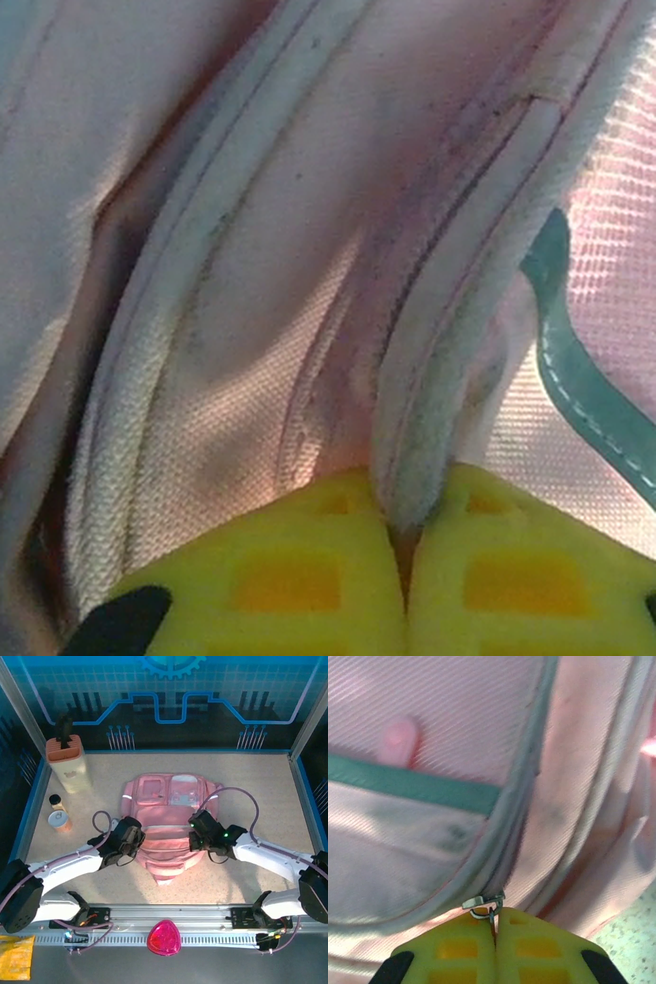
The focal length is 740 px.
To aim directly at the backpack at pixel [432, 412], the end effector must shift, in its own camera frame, up.
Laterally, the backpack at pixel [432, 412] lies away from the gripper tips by 0.3 centimetres right.
